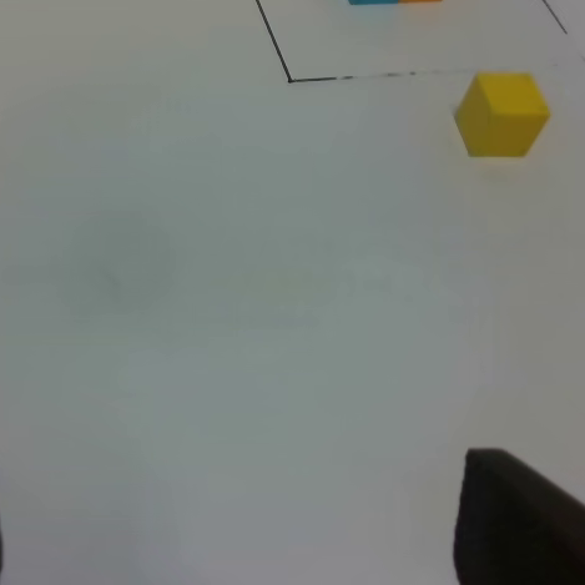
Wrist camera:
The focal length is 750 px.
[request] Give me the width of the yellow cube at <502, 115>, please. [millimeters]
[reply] The yellow cube at <502, 115>: about 59 mm.
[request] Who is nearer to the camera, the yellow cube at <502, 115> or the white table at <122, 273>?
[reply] The white table is closer.
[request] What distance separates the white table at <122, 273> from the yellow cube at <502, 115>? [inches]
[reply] It comes to 10.3 in.
